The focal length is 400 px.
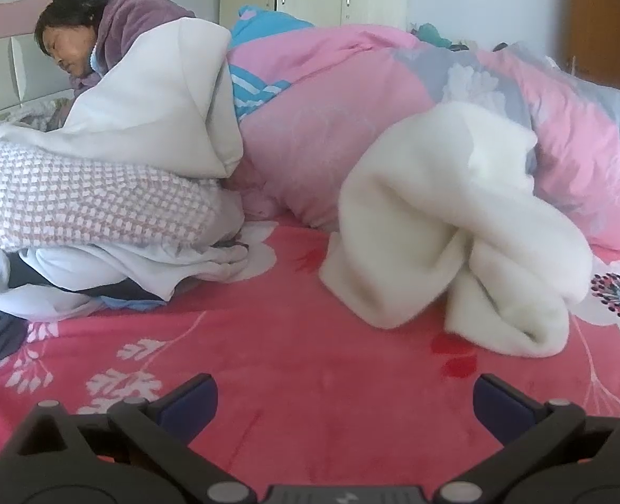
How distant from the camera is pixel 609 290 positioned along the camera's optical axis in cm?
43.7

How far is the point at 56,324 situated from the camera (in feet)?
1.189

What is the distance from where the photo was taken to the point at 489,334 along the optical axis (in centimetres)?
34.8

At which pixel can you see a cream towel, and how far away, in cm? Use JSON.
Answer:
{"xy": [453, 236], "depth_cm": 38.0}

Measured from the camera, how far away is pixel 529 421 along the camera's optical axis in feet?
0.282

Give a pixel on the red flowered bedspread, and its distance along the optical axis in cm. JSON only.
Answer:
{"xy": [289, 347], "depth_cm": 35.6}

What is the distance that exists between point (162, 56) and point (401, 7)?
2027mm

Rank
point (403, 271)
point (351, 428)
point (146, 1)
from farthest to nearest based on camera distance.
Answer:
point (146, 1) > point (403, 271) > point (351, 428)

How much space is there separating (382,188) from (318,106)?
0.181 meters

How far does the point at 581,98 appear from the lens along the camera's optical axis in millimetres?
475

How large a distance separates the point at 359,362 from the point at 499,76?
1.484 feet

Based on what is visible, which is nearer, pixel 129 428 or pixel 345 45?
pixel 129 428

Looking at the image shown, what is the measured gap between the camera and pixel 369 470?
23.7cm

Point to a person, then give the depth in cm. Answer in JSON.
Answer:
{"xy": [78, 40], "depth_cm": 78.6}

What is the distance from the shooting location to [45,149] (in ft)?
1.329

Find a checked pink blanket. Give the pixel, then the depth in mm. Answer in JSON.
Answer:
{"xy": [73, 204], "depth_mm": 370}

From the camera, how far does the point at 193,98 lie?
480 mm

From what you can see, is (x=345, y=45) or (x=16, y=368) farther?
(x=345, y=45)

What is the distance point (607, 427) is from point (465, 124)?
39.1 centimetres

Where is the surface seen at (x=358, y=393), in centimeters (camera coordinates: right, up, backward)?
(3.9, -11.5, -30.3)

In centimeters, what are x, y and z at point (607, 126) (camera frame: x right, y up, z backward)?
(44.7, 20.6, -45.4)
